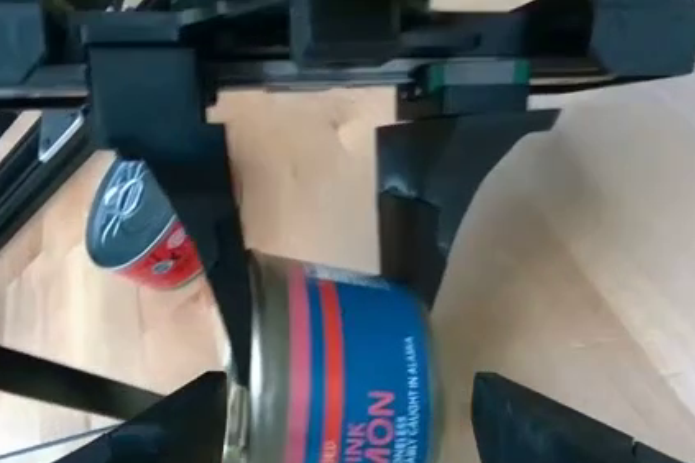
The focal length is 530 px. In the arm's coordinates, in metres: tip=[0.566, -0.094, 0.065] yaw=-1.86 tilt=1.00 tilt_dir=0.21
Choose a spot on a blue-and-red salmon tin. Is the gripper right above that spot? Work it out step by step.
Blue-and-red salmon tin: pixel (342, 427)
Where the gripper would land: (359, 392)
Gap right in the image ~ -0.006 m
Gap up in the image ~ -0.006 m
Image right, in the arm's axes = (cos(yaw), sin(yaw)) = (cos(-1.86), sin(-1.86)) = (-0.285, -0.958)
Image up, in the arm's axes = (-sin(yaw), cos(yaw)) = (0.958, -0.285)
Move = gap right * image right + gap up * image up = -0.006 * (-0.285, -0.958) + (-0.006) * (0.958, -0.285) = (-0.004, 0.007) m
Target = tip + move = (0.566, -0.094) + (-0.004, 0.007) = (0.562, -0.087) m
Length of the move = sqrt((-0.004)**2 + 0.007**2) = 0.008 m
Lined up (within 0.02 m)? 0.008 < 0.02, so yes
